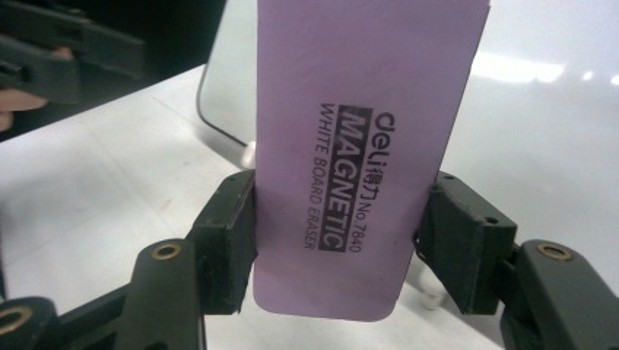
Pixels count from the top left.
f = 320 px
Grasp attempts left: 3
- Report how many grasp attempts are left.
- There are 3 grasp attempts left.
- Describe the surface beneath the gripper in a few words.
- A flat, whitish surface.
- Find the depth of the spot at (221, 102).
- about 0.307 m
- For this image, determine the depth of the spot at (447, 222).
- about 0.080 m
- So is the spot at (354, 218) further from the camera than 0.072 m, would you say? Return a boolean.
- true
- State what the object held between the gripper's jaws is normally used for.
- It is normally used for wiping marker off a whiteboard.
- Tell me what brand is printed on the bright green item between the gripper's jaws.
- The item between the jaws is light purple, not bright green, and the brand printed on it is deli.
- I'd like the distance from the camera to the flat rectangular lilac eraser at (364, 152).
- about 0.083 m
